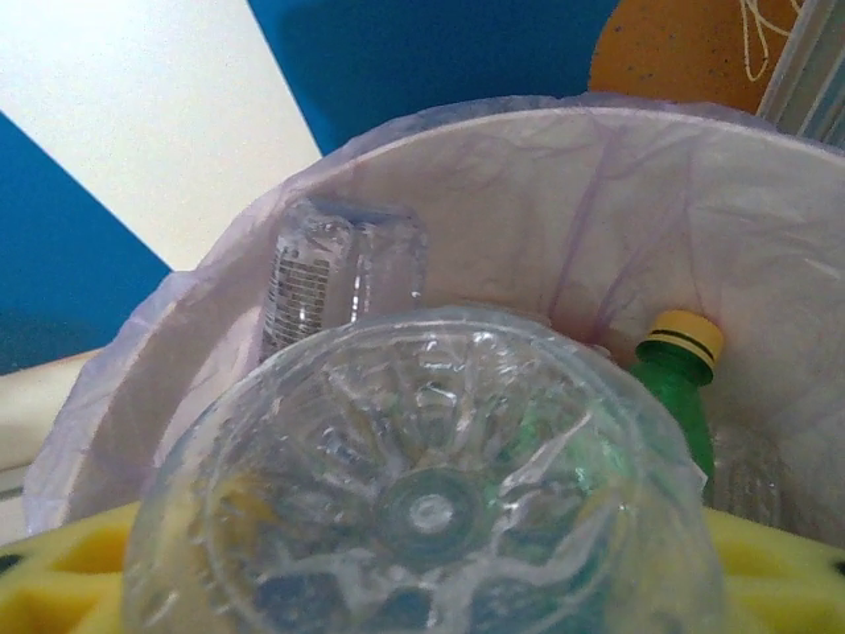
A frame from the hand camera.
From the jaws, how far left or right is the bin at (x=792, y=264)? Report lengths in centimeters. It's 12.4 centimeters right.
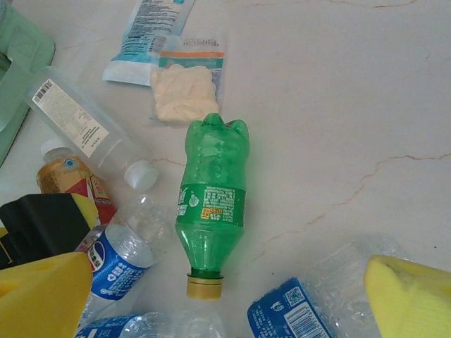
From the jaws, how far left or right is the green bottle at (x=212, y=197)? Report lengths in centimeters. It's 1.2 centimeters left.
